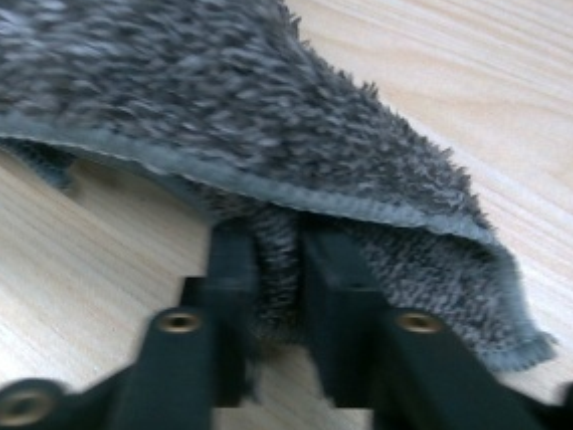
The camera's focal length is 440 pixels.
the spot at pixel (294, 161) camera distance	8.1 centimeters
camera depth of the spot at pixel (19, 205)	11.6 centimeters
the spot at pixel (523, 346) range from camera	9.5 centimeters
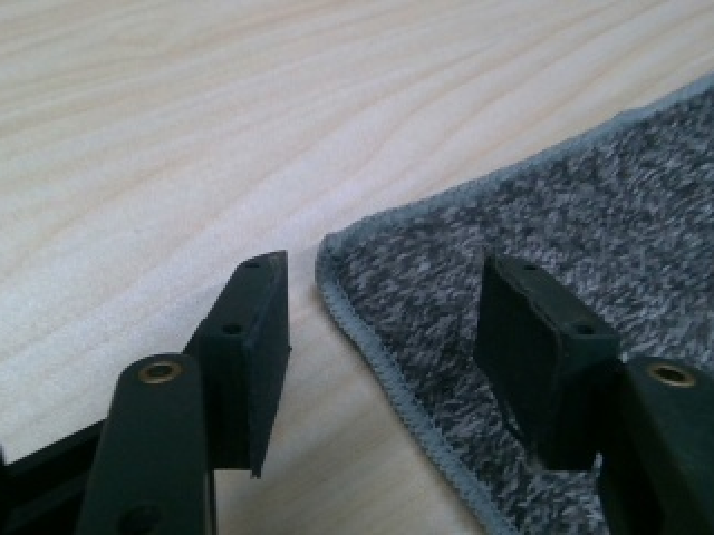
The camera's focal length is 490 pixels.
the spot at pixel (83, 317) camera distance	10.9 centimeters
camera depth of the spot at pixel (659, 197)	15.5 centimeters
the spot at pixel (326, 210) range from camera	13.3 centimeters
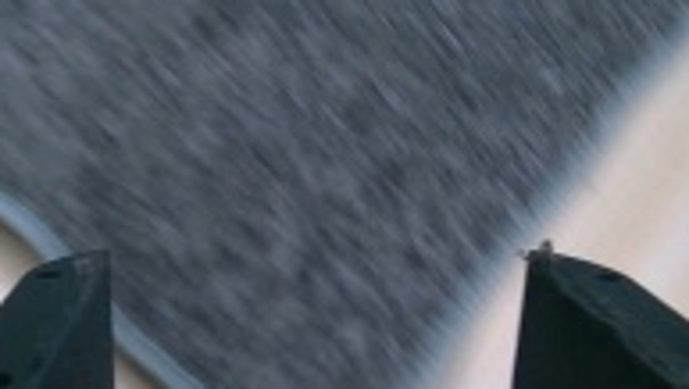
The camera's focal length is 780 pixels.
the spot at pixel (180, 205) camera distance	17.6 centimeters
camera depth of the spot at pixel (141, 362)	15.0 centimeters
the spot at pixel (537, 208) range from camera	20.3 centimeters
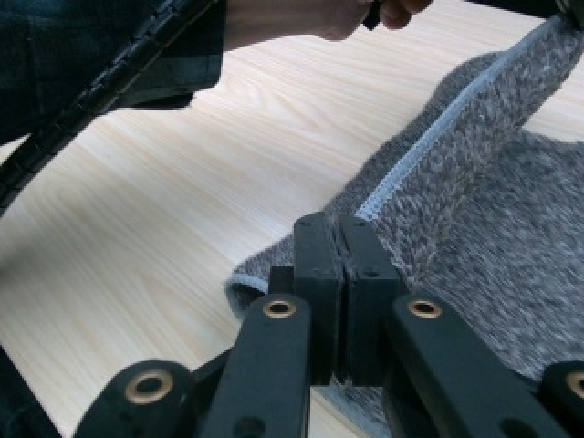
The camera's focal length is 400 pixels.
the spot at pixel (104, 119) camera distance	32.6 centimeters
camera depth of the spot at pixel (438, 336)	6.3 centimeters
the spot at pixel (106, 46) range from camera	14.1 centimeters
